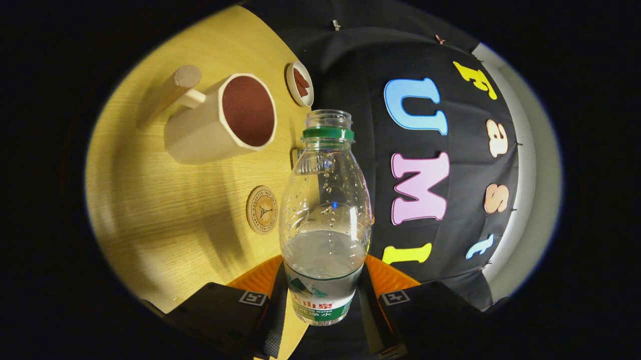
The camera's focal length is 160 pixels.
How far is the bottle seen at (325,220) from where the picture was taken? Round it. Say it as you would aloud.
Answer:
nine centimetres
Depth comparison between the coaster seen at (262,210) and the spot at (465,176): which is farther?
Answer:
the spot at (465,176)
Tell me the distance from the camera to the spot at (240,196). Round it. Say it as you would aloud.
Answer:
twenty-five centimetres
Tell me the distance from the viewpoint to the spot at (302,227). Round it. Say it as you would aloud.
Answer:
nine centimetres
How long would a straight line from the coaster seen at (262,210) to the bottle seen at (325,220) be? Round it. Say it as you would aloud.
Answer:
twenty-three centimetres
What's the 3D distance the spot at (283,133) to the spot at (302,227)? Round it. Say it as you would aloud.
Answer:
forty-two centimetres
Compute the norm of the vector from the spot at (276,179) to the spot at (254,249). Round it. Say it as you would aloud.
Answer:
eighteen centimetres
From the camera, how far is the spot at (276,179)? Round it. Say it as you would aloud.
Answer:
thirty-six centimetres
